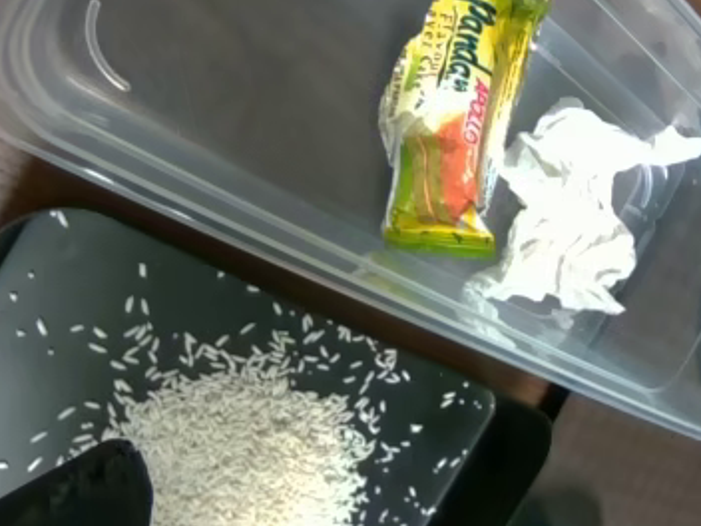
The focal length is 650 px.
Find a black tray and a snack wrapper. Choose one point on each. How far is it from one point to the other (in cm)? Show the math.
Black tray: pixel (54, 273), depth ≈ 23.7 cm
Snack wrapper: pixel (453, 90), depth ≈ 24.9 cm
Offset across the image ≈ 16.3 cm
Depth offset = 24.9 − 23.7 = 1.2 cm
Total distance = √(offset across the image² + depth offset²) = √(16.3² + 1.2²) = 16.3 cm
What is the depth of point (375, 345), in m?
0.315
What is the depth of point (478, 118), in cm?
25.2
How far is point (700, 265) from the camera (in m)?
0.334
